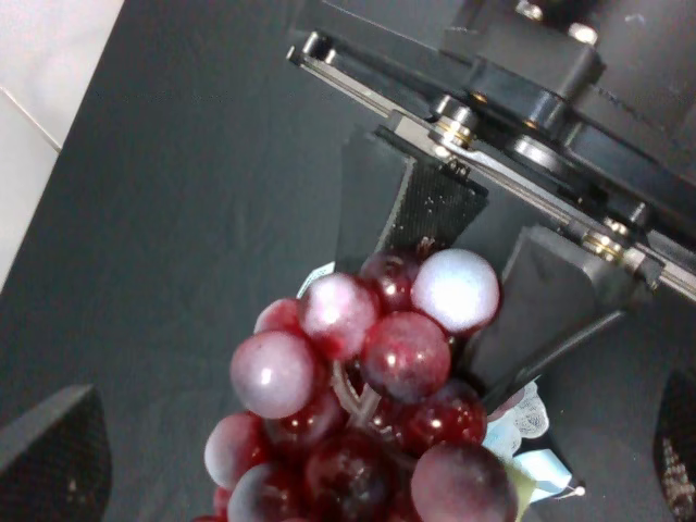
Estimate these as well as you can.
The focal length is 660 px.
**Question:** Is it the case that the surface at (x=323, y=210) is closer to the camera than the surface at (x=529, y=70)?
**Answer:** nope

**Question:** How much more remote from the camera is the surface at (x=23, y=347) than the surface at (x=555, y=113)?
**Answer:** about 13.8 inches

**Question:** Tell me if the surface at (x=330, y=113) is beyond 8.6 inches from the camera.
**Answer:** yep

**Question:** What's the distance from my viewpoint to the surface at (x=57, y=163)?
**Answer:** about 20.8 inches

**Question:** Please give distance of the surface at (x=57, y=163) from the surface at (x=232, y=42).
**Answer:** about 6.7 inches

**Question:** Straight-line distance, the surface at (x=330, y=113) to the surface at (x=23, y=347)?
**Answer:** about 11.0 inches

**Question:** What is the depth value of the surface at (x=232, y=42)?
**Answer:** about 21.5 inches

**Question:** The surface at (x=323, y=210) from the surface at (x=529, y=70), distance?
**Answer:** about 13.9 inches

